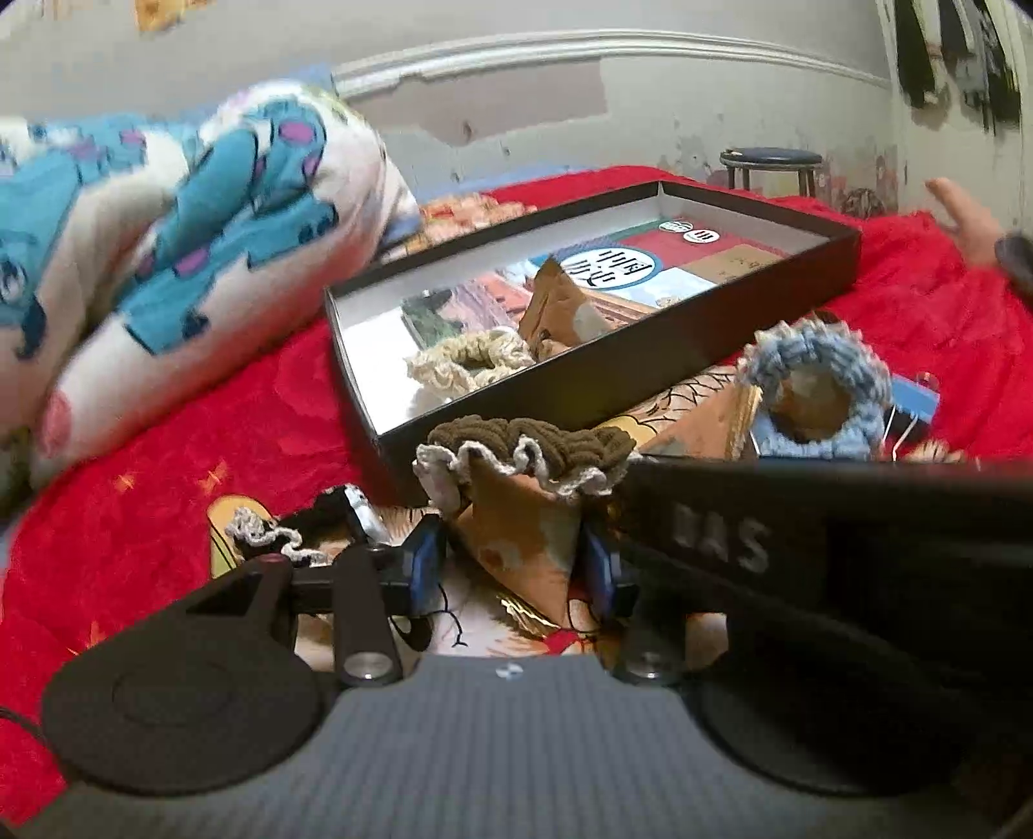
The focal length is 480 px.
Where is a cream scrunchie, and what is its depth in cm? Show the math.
Position in the image: (496, 353)
Endpoints: (417, 382), (522, 339)
Apparent size = √((522 - 417)² + (382 - 339)²) = 113 px
Actual size ≈ 5.3 cm
Depth = focal length × actual size / apparent size = 480 × 5.3 / 113 = 22.5 cm
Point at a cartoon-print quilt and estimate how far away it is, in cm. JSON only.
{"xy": [181, 246], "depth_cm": 30.7}
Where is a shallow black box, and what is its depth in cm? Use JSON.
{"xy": [586, 386], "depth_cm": 19.2}
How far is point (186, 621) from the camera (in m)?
0.061
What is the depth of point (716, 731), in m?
0.044
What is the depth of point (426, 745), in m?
0.045
